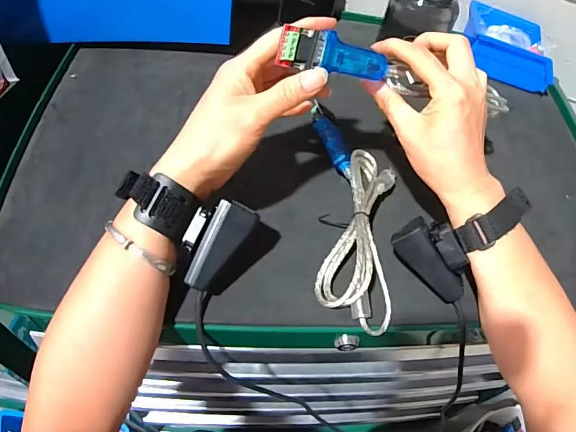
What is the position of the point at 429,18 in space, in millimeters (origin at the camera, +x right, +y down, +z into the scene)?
(160, -241, 484)

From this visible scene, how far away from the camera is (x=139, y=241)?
0.295 metres

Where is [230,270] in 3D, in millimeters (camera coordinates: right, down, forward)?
(-45, 42, 345)

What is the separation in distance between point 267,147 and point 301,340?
0.199m

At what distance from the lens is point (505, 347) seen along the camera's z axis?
326mm

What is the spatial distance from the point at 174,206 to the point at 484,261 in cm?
23.5

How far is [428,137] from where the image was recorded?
0.321 m

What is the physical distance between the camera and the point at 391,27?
1.696 ft

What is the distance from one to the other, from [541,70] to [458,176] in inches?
13.83

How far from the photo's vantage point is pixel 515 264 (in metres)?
0.315

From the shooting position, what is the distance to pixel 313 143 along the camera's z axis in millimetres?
461

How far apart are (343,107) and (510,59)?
0.256 m

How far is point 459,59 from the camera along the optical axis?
0.316 m

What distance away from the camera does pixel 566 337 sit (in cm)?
30.1

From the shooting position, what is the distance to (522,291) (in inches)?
12.29

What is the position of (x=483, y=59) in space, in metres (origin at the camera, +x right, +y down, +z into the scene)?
(0.259, -0.219, 0.546)
